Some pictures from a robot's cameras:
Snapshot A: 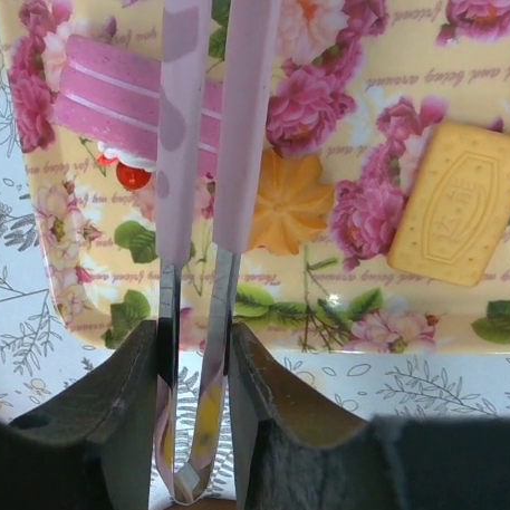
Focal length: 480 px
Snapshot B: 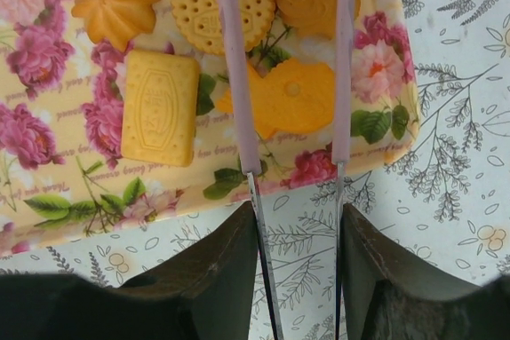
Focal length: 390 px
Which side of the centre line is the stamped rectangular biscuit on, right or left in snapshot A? right
